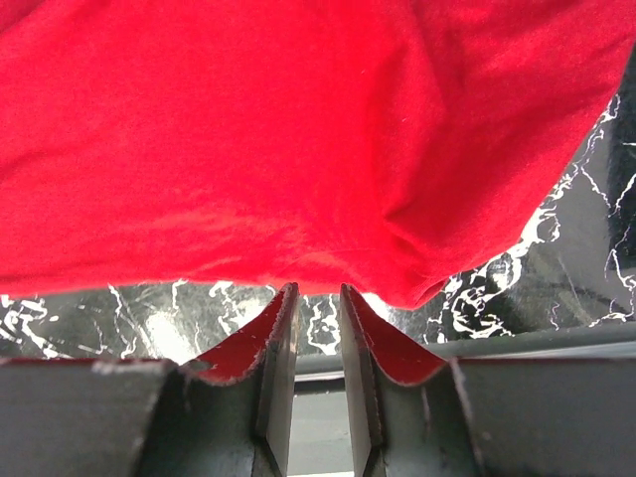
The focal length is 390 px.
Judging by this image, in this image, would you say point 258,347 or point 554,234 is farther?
point 554,234

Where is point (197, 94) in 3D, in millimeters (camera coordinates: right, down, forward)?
(-64, -75, 197)

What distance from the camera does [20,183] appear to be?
0.735 feet

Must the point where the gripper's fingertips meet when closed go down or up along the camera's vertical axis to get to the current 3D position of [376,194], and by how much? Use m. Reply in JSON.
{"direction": "up", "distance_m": 0.044}

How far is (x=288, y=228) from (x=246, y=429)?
7.07 inches

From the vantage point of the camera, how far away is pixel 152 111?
0.665 feet

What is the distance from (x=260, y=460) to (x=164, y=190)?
187 mm

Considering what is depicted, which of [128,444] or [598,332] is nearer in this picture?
[128,444]

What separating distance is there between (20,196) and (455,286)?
10.97 inches

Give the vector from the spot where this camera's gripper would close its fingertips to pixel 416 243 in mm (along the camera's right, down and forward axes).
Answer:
(46, -19, 33)

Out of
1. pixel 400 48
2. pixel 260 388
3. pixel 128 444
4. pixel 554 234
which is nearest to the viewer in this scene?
pixel 128 444

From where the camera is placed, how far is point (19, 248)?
24.7 cm

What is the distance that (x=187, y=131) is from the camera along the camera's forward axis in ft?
0.682

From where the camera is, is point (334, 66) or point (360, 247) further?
point (360, 247)

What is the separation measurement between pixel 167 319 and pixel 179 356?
38 millimetres

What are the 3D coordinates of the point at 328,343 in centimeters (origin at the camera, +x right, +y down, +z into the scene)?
(0.5, 7.6, 29.4)

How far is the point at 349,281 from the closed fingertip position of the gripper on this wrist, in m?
0.093

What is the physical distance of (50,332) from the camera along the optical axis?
29.2cm

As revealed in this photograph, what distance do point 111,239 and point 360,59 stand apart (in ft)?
0.601

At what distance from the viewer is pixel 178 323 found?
285mm

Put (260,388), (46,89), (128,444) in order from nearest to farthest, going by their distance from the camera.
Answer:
(128,444) → (260,388) → (46,89)

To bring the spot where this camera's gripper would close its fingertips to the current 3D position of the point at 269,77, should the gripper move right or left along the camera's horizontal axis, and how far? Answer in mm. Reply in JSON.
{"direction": "left", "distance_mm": 24}

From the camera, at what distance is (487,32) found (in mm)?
174

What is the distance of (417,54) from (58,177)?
207mm

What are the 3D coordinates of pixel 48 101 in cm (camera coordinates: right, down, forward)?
(-14.3, -7.3, 20.0)

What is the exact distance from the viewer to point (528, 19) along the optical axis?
17.2 cm

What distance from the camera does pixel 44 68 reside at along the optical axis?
192mm
